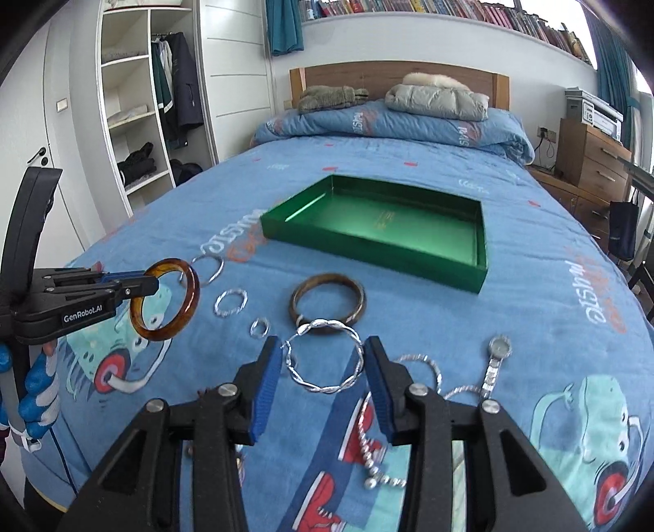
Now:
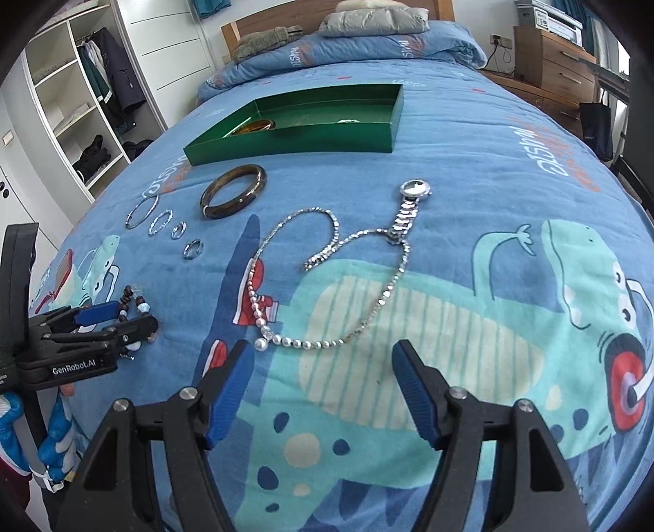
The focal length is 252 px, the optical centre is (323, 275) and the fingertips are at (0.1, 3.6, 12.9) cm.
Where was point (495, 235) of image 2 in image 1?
[549, 396]
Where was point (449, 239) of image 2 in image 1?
[520, 400]
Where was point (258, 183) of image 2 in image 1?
[360, 307]
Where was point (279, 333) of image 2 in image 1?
[386, 474]
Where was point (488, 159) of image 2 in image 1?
[551, 310]
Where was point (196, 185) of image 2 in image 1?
[274, 271]
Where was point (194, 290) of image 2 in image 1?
[292, 416]
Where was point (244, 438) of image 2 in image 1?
out of view
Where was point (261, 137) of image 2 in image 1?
[353, 241]
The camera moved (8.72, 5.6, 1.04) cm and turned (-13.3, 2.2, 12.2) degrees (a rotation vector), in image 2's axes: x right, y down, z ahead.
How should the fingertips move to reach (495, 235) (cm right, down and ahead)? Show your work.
Same point in image 1: (549, 396)
Lens distortion: too large to triangulate
Depth by eye ≈ 14.4 cm
Right of the camera ≈ 12.0 cm
Down from the camera ≈ -2.8 cm
From the fingertips = (right, down, depth) - fingertips = (12.0, -2.8, 14.4) - (0.1, 3.6, 12.9) = (11.9, -6.4, 1.5) cm
Would the fingertips close on that exact spot? no
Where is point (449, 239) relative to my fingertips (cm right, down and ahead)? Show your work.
Same point in image 1: (520, 400)
Lens distortion: too large to triangulate
Depth by eye ≈ 15.2 cm
Right of the camera ≈ 8.4 cm
Down from the camera ≈ -2.4 cm
From the fingertips = (right, down, depth) - fingertips = (8.4, -2.4, 15.2) - (0.1, 3.6, 12.9) = (8.3, -6.0, 2.3) cm
Would the fingertips close on that exact spot? no
